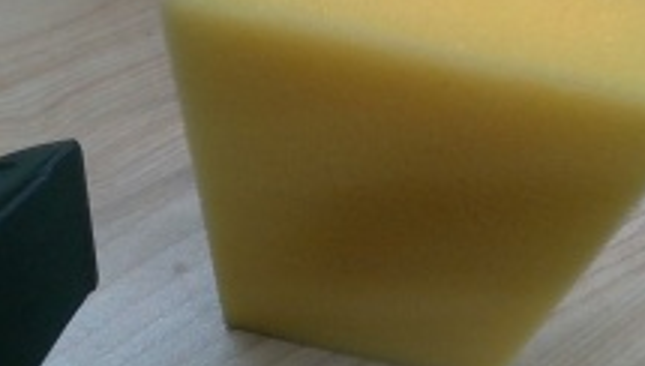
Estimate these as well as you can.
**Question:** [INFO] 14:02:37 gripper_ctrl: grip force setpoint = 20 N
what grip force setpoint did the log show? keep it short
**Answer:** 20 N

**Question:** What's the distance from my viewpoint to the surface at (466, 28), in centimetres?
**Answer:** 7.9

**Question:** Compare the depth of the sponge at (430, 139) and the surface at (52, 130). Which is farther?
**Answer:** surface at (52, 130)

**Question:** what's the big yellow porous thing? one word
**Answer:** Sponge

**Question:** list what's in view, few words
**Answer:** yellow foam block, dark green boxy object, wooden surface

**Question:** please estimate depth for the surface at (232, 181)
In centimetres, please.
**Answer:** 11.0

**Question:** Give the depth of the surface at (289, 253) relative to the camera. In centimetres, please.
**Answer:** 12.8

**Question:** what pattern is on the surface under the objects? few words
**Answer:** light wood grain

